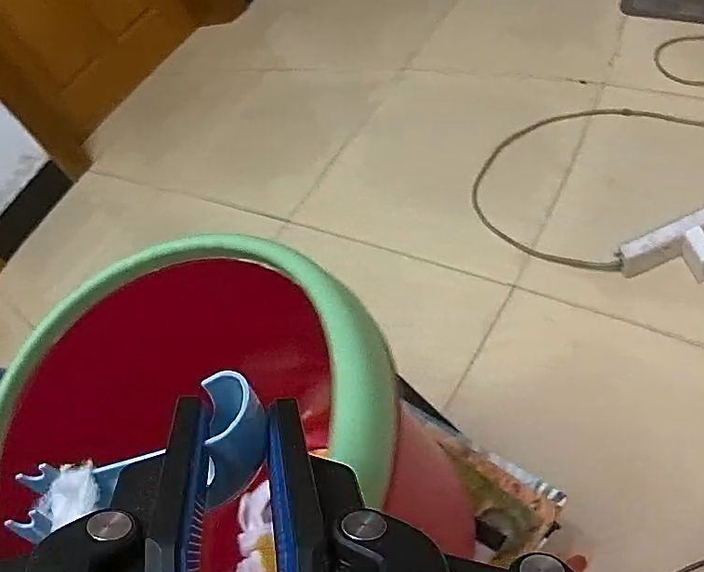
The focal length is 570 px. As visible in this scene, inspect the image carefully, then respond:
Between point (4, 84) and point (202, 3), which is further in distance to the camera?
point (202, 3)

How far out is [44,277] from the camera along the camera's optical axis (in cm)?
142.9

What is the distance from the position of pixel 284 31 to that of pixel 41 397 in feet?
5.517

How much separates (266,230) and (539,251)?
21.74 inches

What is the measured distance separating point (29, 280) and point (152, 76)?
3.177 ft

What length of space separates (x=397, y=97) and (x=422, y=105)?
0.080 meters

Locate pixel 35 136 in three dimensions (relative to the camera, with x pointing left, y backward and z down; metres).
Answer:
(0.975, -1.555, -0.473)

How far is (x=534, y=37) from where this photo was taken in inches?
46.29

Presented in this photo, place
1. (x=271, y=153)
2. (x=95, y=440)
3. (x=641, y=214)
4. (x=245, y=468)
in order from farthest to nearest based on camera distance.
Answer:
(x=271, y=153) > (x=641, y=214) > (x=95, y=440) > (x=245, y=468)

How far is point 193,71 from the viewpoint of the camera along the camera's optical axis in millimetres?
1830

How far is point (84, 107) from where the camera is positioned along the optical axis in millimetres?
1844

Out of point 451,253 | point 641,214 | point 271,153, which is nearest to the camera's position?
point 641,214

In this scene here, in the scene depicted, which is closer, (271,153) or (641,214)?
(641,214)

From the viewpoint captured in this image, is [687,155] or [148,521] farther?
[687,155]

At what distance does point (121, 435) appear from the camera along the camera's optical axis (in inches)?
13.28

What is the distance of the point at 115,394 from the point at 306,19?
5.480 ft

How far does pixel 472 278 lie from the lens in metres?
0.869

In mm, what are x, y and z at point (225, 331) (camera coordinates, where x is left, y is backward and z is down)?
(73, -327, 27)

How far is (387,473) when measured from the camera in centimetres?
17.8

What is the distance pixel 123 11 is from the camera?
1849mm

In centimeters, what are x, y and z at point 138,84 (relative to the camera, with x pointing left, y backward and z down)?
(79.3, -198.4, -77.2)

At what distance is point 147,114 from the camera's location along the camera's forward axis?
177.7cm

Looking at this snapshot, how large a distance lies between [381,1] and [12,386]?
1.621 meters
